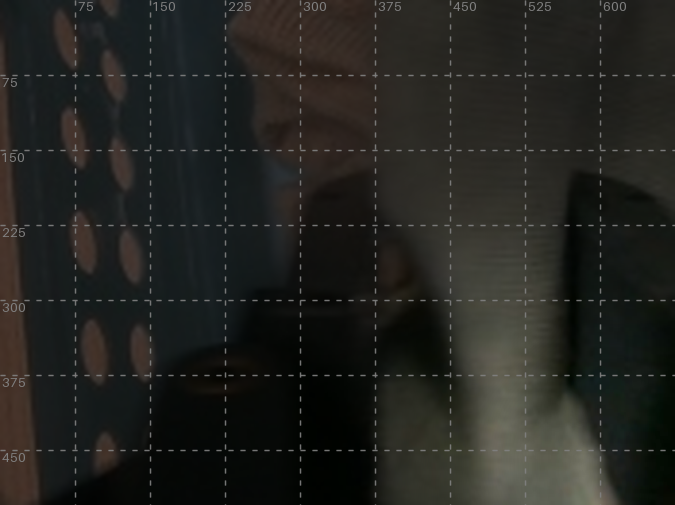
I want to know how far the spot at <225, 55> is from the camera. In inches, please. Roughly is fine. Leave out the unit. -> 6
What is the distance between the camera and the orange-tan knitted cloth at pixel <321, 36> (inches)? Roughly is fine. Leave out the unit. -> 5
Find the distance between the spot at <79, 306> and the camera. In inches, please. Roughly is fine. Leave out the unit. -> 5
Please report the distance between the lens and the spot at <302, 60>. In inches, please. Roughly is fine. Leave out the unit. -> 5
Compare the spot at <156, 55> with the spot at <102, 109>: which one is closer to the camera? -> spot at <102, 109>
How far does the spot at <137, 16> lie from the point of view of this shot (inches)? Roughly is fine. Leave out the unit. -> 6
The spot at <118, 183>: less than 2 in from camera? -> No
